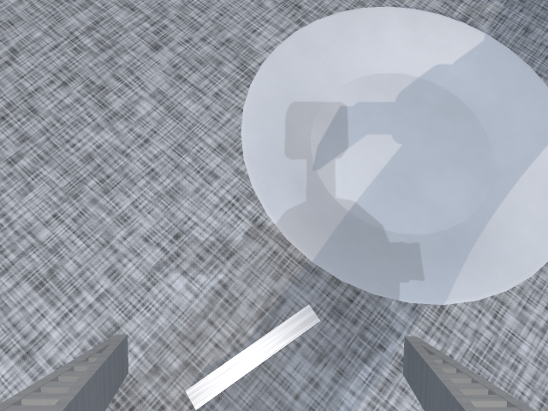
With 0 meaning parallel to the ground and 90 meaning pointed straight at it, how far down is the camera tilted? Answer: 67°
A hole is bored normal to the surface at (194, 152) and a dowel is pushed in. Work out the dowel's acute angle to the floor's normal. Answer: 0°
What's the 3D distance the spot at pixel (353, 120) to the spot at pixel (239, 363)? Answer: 0.190 m
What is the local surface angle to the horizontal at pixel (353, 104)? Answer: 0°
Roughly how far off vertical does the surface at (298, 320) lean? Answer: 90°
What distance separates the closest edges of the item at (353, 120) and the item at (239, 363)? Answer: 0.024 m
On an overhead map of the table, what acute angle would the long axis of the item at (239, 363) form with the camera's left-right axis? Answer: 34°
